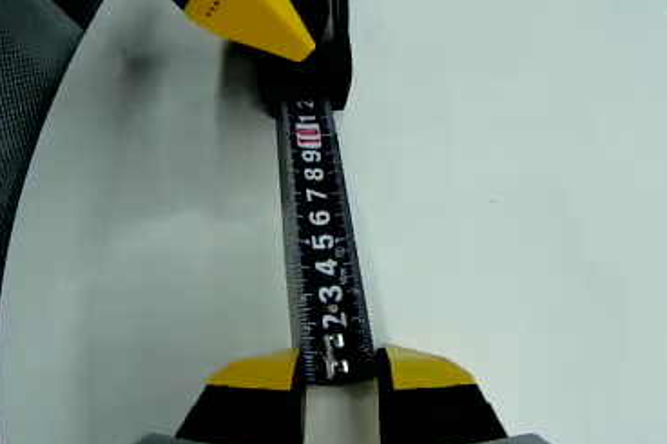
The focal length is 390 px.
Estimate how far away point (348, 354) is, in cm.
11.2
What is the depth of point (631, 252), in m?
0.135
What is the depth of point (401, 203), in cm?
15.6
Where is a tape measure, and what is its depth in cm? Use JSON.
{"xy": [328, 305], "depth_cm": 12.0}
